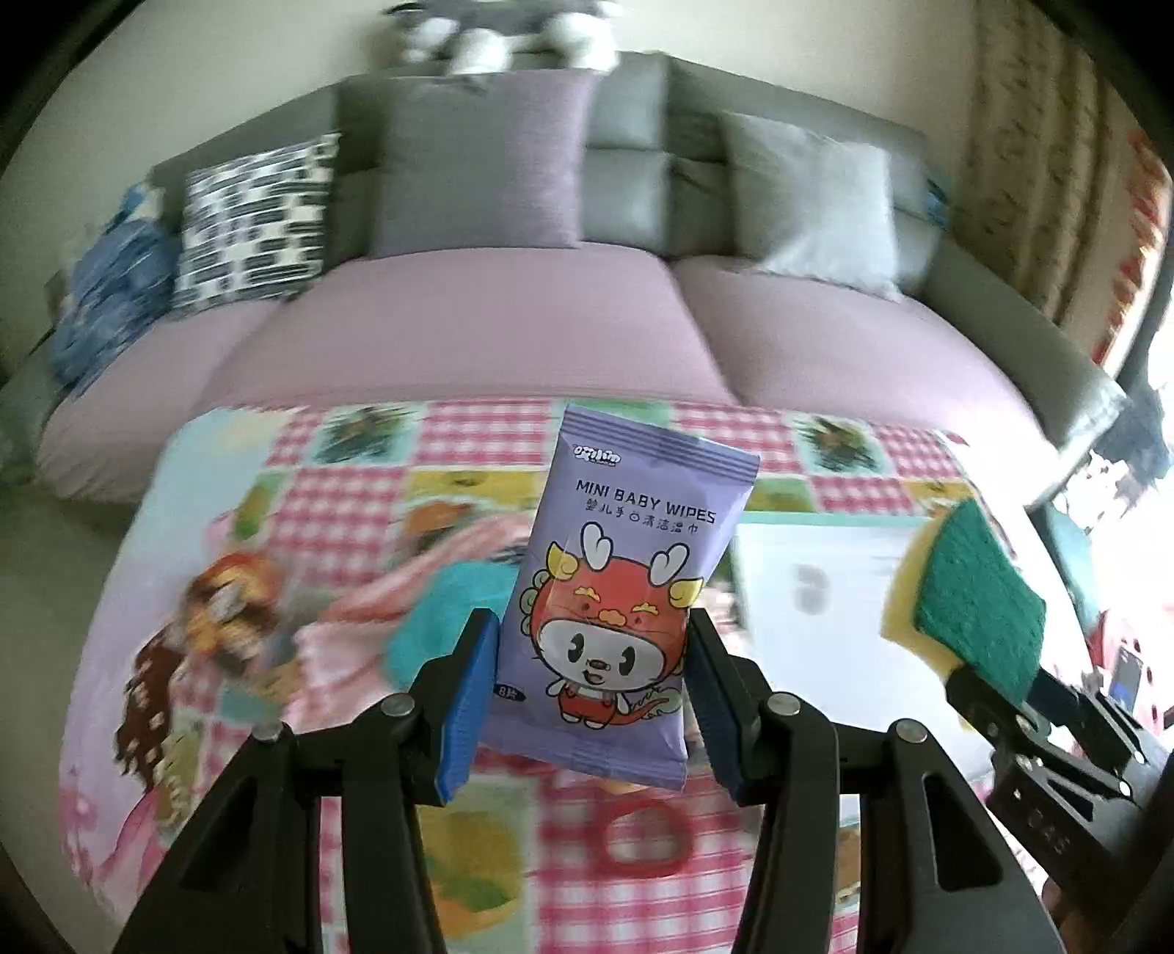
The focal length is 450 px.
width of the wipes packet at (x=642, y=505): 1.8in
viewer distance to the wipes packet at (x=642, y=505): 4.8in
